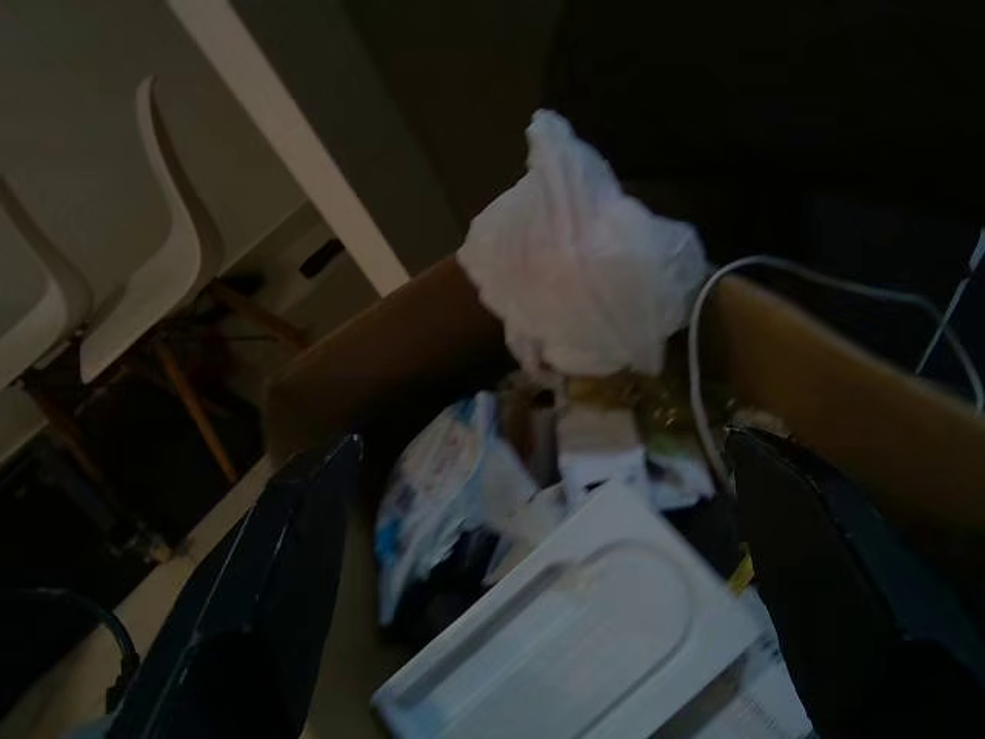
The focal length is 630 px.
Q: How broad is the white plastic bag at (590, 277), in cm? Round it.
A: 12 cm
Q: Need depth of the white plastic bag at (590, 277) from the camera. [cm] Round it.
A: 31 cm
